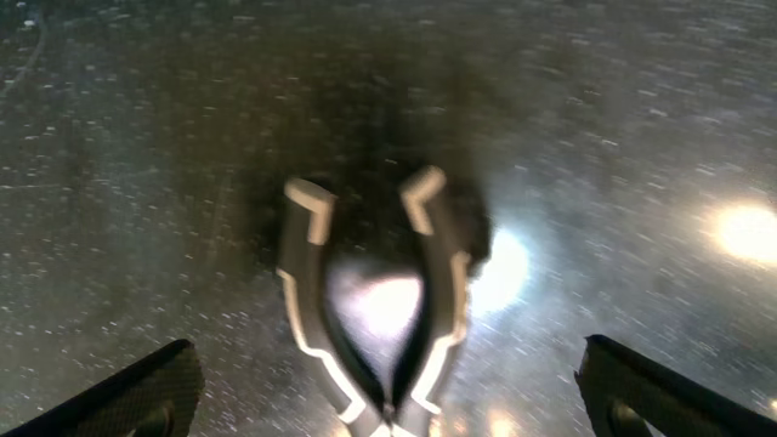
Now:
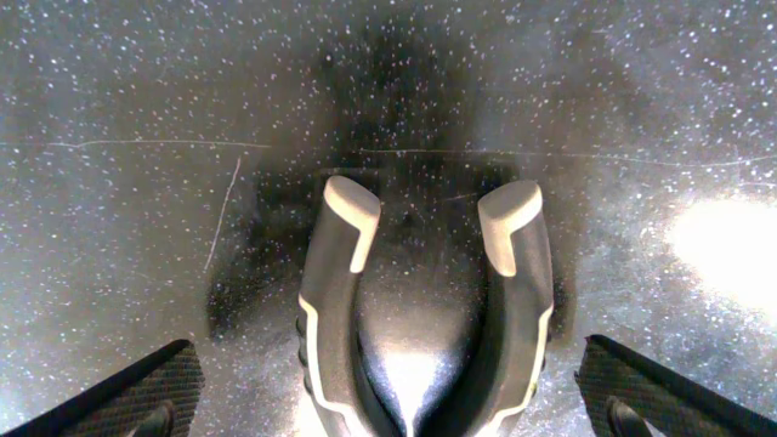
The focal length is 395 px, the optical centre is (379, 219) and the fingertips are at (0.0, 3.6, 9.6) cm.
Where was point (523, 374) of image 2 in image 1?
[449, 307]
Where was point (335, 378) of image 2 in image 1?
[314, 329]
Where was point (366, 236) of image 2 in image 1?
[321, 216]
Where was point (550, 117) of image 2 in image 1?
[444, 120]
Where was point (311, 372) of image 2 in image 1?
[293, 326]
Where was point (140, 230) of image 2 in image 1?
[158, 237]
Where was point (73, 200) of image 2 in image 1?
[108, 221]
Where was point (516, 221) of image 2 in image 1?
[425, 195]
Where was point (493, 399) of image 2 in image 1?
[431, 331]
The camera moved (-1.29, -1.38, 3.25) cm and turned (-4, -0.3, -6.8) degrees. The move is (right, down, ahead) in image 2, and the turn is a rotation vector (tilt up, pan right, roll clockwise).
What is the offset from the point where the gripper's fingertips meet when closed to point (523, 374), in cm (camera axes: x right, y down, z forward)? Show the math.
Match in image 1: (449, 307)
Lens distortion: small
With the camera's turn undone = (449, 307) rotated by (4, 0.3, 6.8) degrees = (441, 286)
Disparity in y = 286 - 374 = -88 px
Pixels from centre = 286 - 219 = 67 px
Depth = (focal length × move down - pixels from centre × move ahead) / disparity = (395 × (-1.38) - 67 × 3.25) / (-88) = (-545.1 - 217.75) / (-88) = -762.85 / (-88) = 8.7 cm
Right of the camera = (x - centre x) × depth / focal length = (523 - 379) × 8.7 / 395 = 3.2 cm
Down from the camera = (y - centre y) × depth / focal length = (374 - 219) × 8.7 / 395 = 3.4 cm
From the fingertips = (right, down, depth) - fingertips = (3.2, 3.4, 8.7) - (0.0, 3.6, 9.6) = (3.2, -0.2, -0.9) cm
Between the fingers? maybe
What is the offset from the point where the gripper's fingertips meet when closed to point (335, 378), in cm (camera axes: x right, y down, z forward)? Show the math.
Match in image 1: (314, 329)
Lens distortion: small
With the camera's turn undone = (314, 329) rotated by (4, 0.3, 6.8) degrees = (306, 292)
Disparity in y = 292 - 378 = -86 px
Pixels from centre = 292 - 219 = 73 px
Depth = (focal length × move down - pixels from centre × move ahead) / disparity = (395 × (-1.38) - 73 × 3.25) / (-86) = (-545.1 - 237.25) / (-86) = -782.35 / (-86) = 9.1 cm
Right of the camera = (x - centre x) × depth / focal length = (335 - 379) × 9.1 / 395 = -1.0 cm
Down from the camera = (y - centre y) × depth / focal length = (378 - 219) × 9.1 / 395 = 3.7 cm
From the fingertips = (right, down, depth) - fingertips = (-1.0, 3.7, 9.1) - (0.0, 3.6, 9.6) = (-1.0, 0.1, -0.5) cm
Between the fingers? yes
